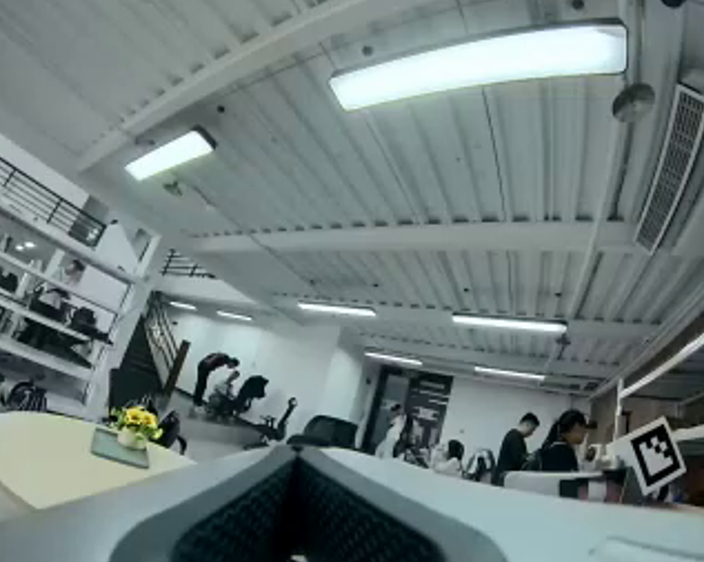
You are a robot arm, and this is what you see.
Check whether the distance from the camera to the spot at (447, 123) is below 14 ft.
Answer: yep
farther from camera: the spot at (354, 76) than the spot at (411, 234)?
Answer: nope
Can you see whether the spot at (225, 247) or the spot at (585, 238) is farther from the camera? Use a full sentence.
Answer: Comparing the spot at (225, 247) with the spot at (585, 238), the object at greater depth is the spot at (225, 247).
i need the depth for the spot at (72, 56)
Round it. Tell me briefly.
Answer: The depth of the spot at (72, 56) is 6 ft.
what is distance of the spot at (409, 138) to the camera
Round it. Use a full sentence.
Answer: The distance from the camera to the spot at (409, 138) comes out to 7 ft.
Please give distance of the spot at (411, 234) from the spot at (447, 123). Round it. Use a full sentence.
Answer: The spot at (411, 234) and the spot at (447, 123) sit about 4 ft from each other.
